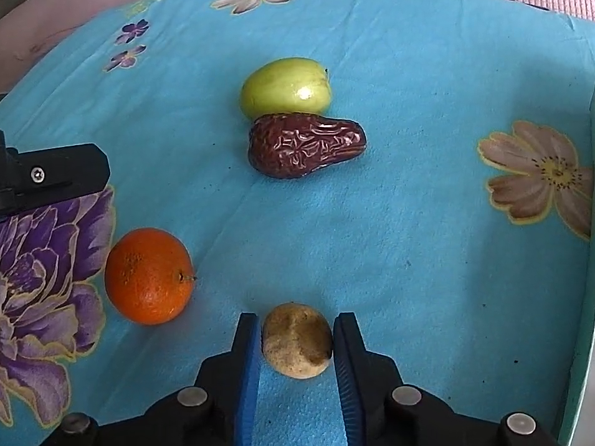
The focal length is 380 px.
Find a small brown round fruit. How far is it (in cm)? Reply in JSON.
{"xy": [296, 336], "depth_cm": 11.9}
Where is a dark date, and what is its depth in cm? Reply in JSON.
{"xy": [289, 145], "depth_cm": 16.7}
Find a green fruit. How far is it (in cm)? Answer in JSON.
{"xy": [293, 83], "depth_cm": 18.6}
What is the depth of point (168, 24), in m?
0.329
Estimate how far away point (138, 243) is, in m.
0.137
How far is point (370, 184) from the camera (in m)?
0.169
